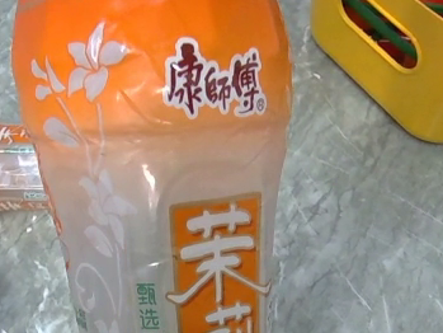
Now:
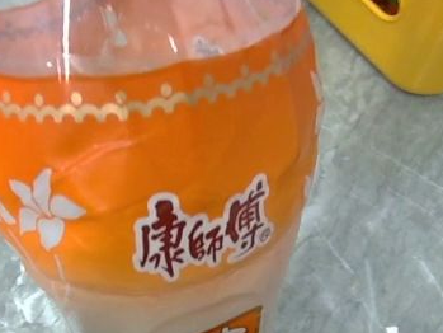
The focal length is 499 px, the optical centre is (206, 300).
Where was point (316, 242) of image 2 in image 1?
[335, 278]
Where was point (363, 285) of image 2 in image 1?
[381, 321]
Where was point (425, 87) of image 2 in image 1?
[438, 135]
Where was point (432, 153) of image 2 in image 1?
out of view
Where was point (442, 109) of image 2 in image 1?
out of view
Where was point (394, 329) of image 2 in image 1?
out of view
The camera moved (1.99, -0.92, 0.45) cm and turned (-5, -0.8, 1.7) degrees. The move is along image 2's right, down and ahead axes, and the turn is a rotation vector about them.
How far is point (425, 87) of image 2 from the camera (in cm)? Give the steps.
Match in image 1: (438, 135)
Lens distortion: small
Without the rotation = (438, 135) rotated by (5, 0.8, -1.7) degrees = (449, 77)
Parallax in x = 449 − 425 = 24 px
Pixels from centre = 449 − 206 = 243 px
Depth = (focal length × move right − pixels from centre × move ahead) ÷ parallax = (499 × 1.99 − 243 × 0.45) ÷ 24 = (993.01 − 109.35) ÷ 24 = 883.66 ÷ 24 = 36.8 cm
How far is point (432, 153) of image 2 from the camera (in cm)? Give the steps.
Match in image 1: out of view, so can't triangulate
Depth ≈ 38.3 cm
